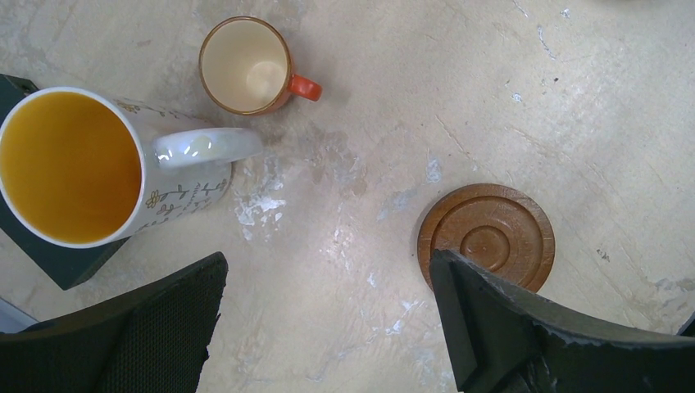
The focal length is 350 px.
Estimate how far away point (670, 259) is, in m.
0.287
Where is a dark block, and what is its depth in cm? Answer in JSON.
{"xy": [70, 265], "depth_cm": 29.9}
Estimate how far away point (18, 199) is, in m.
0.197
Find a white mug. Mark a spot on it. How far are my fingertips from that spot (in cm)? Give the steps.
Where the fingertips would meet: at (334, 259), depth ≈ 14.8 cm
White mug: at (114, 163), depth ≈ 26.5 cm
Forward = object depth - fingertip depth = 26.5 - 14.8 = 11.7 cm
Right of the fingertips ≈ -17.3 cm
Down from the fingertips ≈ -5.3 cm
Distance = sqrt(forward^2 + right^2 + down^2) = sqrt(11.7^2 + (-17.3)^2 + (-5.3)^2) = 21.5 cm
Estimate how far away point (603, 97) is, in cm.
27.5
